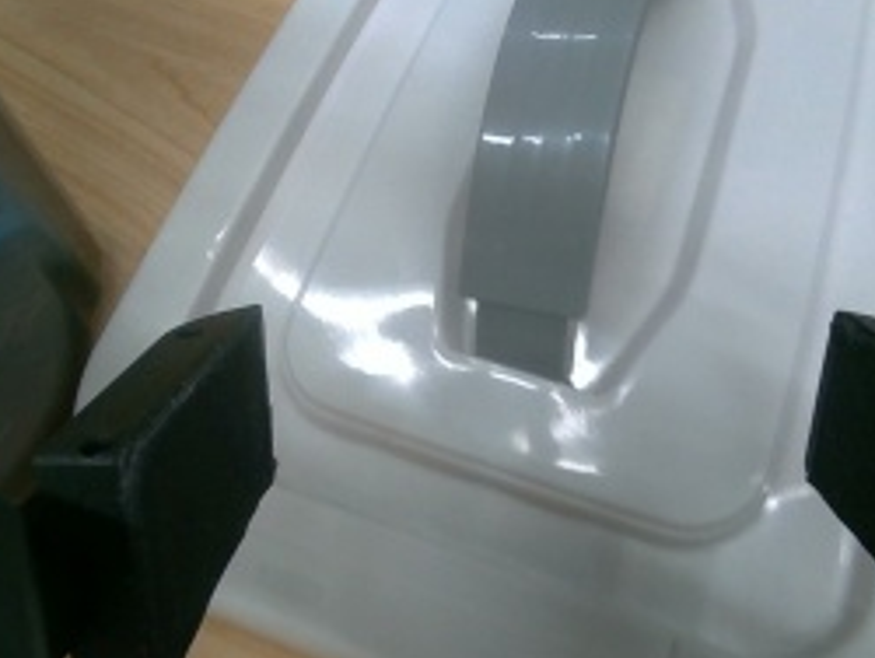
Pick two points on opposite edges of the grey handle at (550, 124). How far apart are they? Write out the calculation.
Actual size ≈ 2.3 cm
Endpoints: (488, 104), (615, 145)
Apparent size = √((615 − 488)² + (145 − 104)²) = 133 px
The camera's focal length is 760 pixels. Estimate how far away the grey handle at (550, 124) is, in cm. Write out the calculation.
Depth = focal length × actual size / apparent size = 760 × 2.3 / 133 = 13.1 cm
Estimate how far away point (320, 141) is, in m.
0.176
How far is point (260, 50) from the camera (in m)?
0.199
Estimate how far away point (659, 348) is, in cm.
14.9
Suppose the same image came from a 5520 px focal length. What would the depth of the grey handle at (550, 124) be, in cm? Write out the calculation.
Depth = focal length × actual size / apparent size = 5520 × 2.3 / 133 = 95.5 cm
